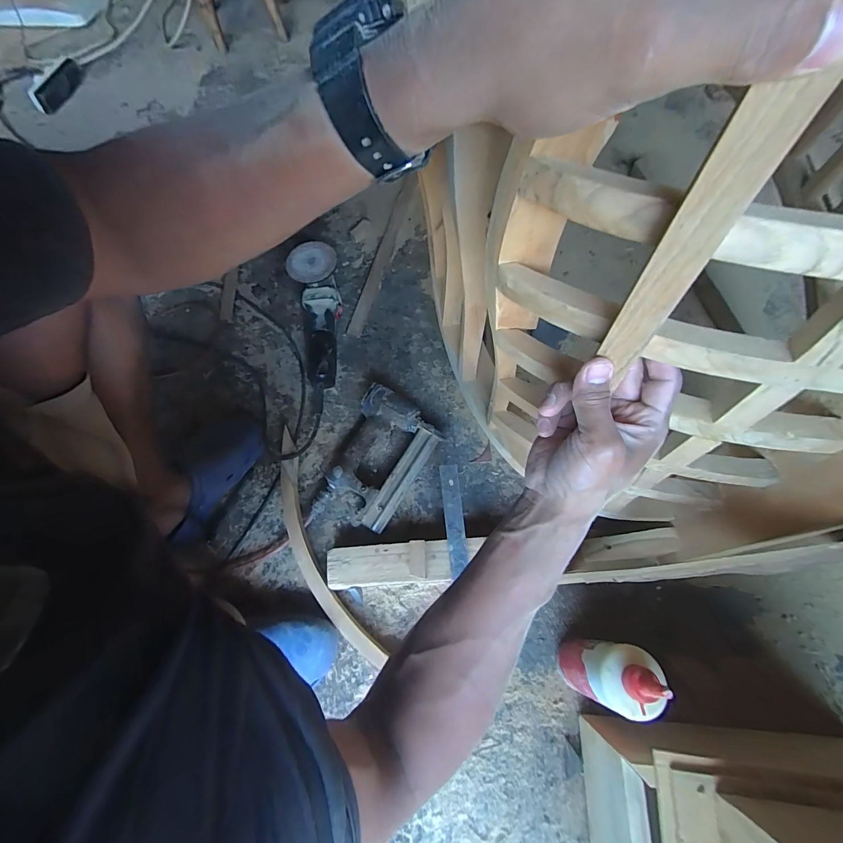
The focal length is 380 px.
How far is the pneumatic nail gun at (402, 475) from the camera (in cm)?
67.5
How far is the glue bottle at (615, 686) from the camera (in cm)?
45.6
